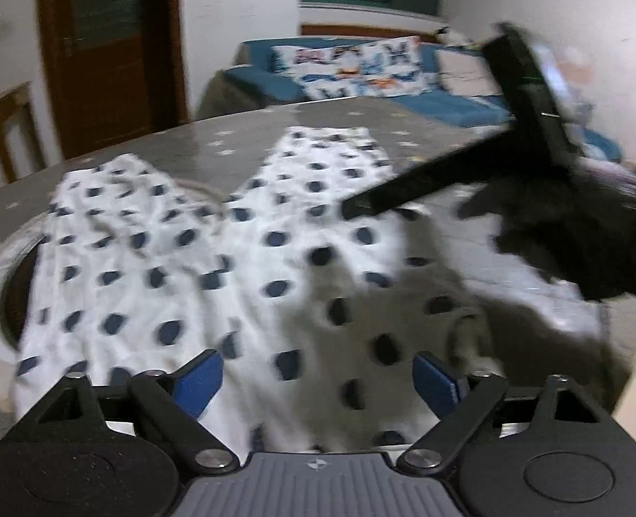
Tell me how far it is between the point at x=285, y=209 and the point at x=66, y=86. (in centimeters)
~231.1 cm

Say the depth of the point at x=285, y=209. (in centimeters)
~33.3 cm

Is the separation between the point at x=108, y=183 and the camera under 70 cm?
yes

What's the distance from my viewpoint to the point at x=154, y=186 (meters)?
~0.385 m

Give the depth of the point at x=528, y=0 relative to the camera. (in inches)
~84.4 in

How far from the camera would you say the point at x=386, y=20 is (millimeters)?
~2688 mm

